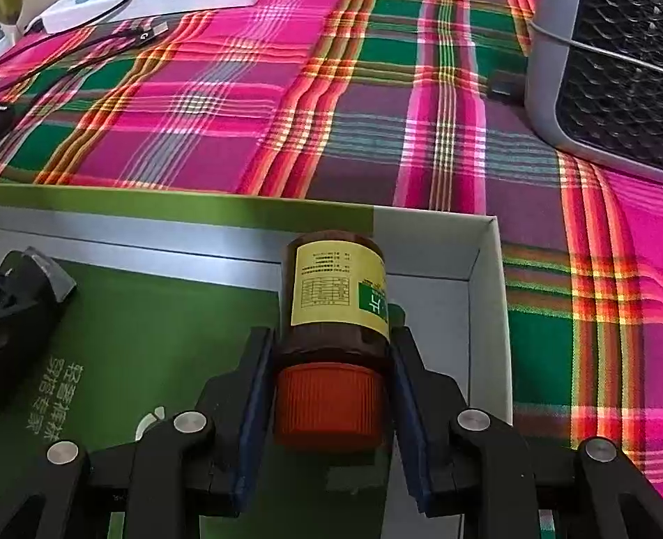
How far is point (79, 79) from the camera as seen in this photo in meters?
0.257

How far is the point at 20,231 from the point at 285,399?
0.552 feet

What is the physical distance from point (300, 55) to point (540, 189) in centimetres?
16.8

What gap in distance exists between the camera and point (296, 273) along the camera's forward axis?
0.378 feet

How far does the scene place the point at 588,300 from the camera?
0.142 metres

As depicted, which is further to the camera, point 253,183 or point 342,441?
point 253,183

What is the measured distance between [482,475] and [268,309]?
0.097 metres

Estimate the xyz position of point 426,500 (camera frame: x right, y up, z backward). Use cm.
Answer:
(1.7, -4.2, -6.9)

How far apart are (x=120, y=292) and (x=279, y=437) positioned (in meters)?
0.092

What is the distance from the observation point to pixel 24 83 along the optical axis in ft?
0.895

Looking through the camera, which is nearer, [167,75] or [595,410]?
[595,410]

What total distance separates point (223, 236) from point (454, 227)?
7.8 cm

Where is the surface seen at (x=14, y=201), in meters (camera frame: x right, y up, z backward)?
(-0.144, 0.027, -0.155)

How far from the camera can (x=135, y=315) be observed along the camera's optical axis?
0.147m

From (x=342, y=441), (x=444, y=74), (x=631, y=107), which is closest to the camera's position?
(x=342, y=441)

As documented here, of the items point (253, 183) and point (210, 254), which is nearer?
point (210, 254)

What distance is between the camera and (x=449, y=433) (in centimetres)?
7.8

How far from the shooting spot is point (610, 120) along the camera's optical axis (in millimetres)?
150

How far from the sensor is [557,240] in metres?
0.157

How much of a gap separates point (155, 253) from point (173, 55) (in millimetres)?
176

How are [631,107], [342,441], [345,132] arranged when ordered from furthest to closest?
[345,132] → [631,107] → [342,441]

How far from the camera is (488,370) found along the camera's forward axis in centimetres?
11.3

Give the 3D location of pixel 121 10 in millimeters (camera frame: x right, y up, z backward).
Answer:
(-197, 237, -311)
